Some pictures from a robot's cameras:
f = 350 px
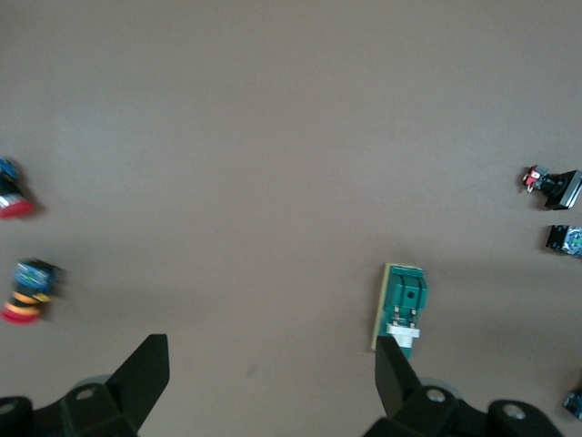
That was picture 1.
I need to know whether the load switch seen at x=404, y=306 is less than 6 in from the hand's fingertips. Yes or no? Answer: No.
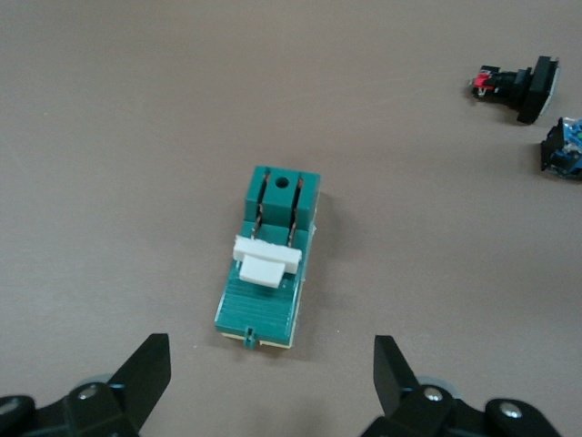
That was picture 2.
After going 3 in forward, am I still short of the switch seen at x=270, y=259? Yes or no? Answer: No.
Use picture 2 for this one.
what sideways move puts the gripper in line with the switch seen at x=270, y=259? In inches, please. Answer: 0.1 in left.
